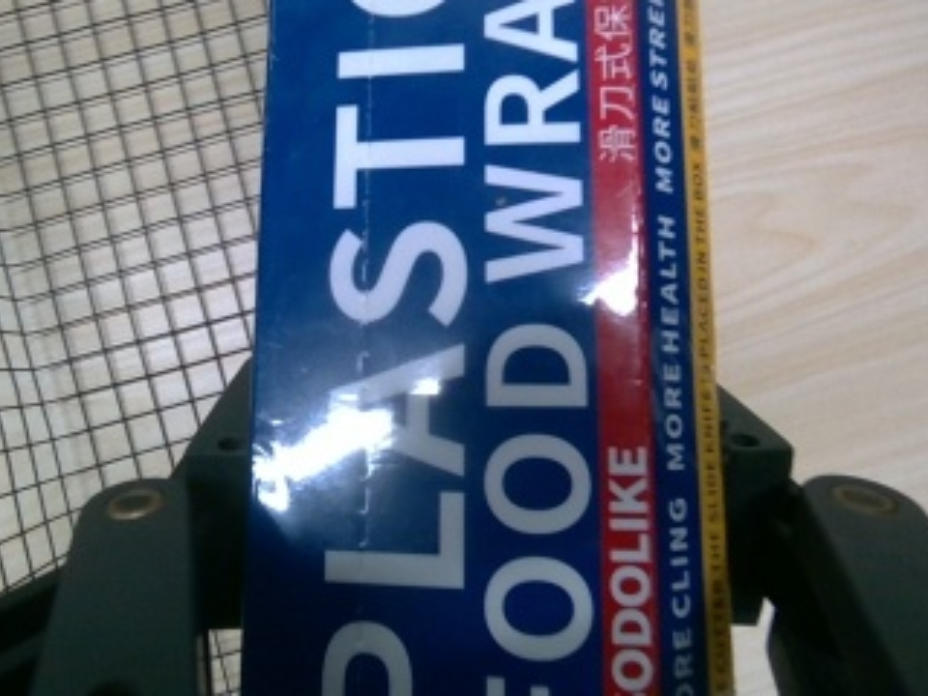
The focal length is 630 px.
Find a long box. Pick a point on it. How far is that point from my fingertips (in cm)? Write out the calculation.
Where the fingertips would meet: pixel (454, 390), depth ~ 11.4 cm
Long box: pixel (488, 555), depth ~ 6.6 cm
Ahead = object depth - fingertip depth = 6.6 - 11.4 = -4.8 cm
Right of the fingertips ~ 0.0 cm
Down from the fingertips ~ 1.4 cm
Straight-line distance = sqrt(ahead**2 + right**2 + down**2) = sqrt((-4.8)**2 + 0.0**2 + 1.4**2) = 5.0 cm
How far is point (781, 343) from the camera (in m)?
0.234
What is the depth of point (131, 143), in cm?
23.2
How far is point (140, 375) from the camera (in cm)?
22.8
